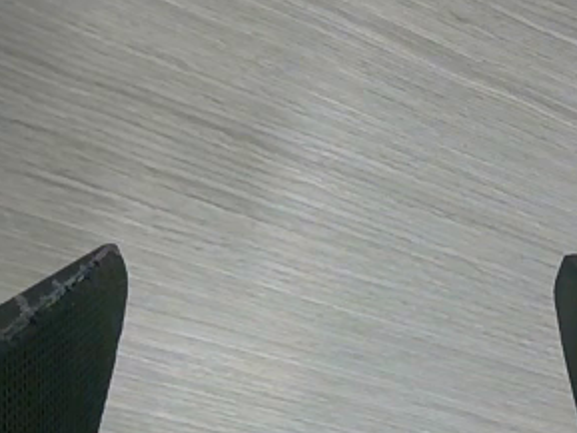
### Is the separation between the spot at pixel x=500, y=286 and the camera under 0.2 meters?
no

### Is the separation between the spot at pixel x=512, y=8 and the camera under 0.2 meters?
no

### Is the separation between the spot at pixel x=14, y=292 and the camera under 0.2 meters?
no

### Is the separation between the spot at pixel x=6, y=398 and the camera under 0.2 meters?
yes

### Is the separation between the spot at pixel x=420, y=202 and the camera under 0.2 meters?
no

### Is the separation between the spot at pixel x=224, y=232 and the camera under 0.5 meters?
yes

